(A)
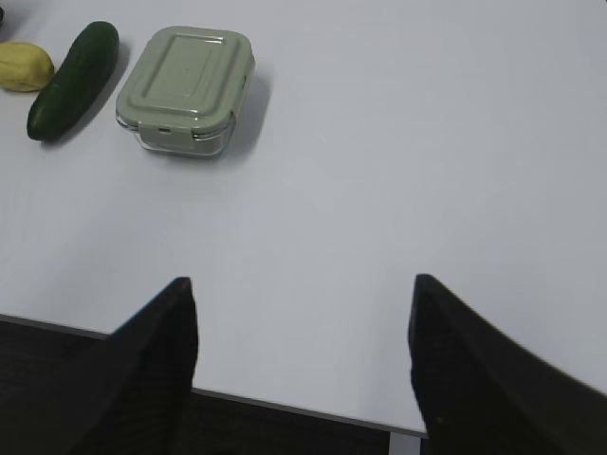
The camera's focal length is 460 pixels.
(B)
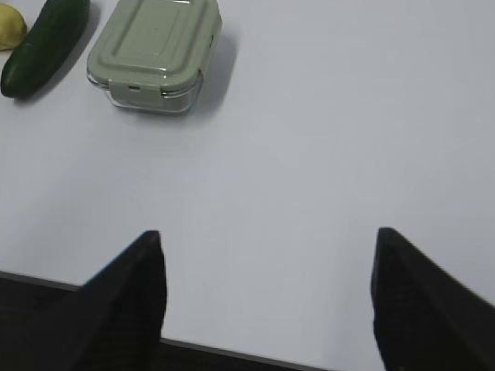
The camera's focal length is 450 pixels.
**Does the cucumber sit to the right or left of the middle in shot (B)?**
Left.

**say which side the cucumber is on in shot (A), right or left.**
Left.

